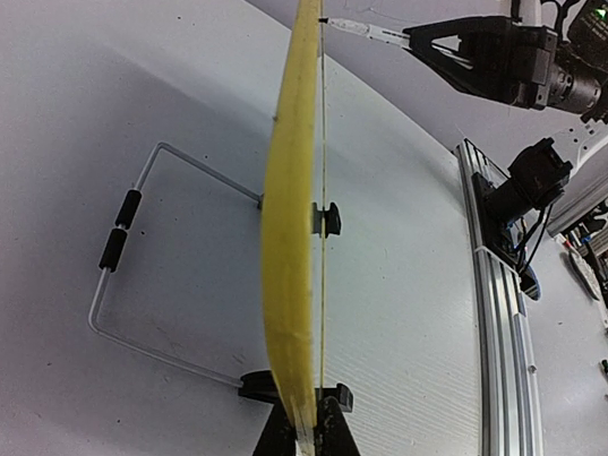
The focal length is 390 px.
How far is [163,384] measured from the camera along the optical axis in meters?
0.198

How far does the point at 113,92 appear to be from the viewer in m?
0.304

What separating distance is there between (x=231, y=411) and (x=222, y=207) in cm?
15.6

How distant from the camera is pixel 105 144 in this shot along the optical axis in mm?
269

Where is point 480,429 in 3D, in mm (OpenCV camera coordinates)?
(166, 192, 306)

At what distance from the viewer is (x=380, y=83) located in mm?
654

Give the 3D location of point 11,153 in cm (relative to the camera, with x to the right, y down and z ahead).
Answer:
(-20.8, -5.1, 21.6)

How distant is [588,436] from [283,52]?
73.2cm

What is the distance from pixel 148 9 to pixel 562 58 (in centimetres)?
47.2

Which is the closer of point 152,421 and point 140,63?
point 152,421

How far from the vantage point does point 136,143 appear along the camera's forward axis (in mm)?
287

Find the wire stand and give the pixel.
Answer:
(113, 249)

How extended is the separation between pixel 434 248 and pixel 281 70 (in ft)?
1.007

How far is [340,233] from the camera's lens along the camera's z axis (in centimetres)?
35.7

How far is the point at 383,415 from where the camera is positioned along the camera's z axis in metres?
0.263

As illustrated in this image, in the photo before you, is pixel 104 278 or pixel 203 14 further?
pixel 203 14

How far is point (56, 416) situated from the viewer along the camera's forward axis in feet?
0.505

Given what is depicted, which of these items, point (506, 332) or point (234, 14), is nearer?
point (506, 332)
